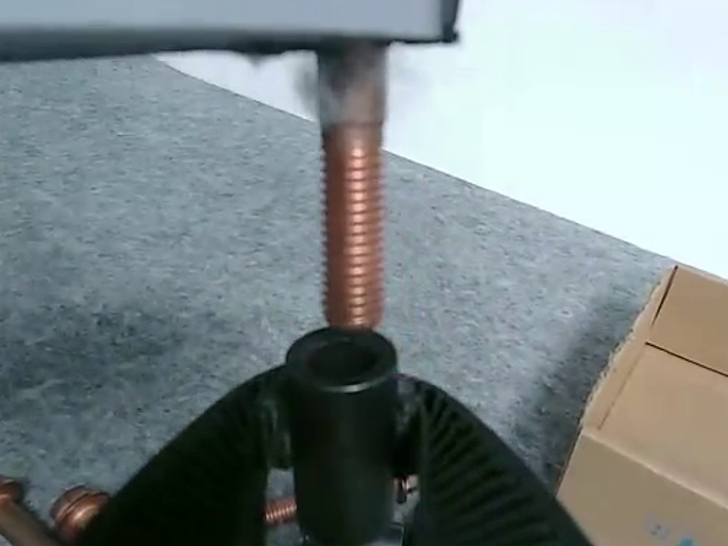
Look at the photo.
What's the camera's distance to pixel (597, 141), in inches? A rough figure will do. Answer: 18 inches
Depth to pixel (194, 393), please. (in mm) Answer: 290 millimetres
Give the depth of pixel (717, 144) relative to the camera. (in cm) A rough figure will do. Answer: 40 centimetres
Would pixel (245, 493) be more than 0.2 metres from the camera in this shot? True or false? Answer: false
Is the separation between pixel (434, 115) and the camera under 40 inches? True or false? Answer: true
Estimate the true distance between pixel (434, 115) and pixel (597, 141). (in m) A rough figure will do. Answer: 0.13 metres
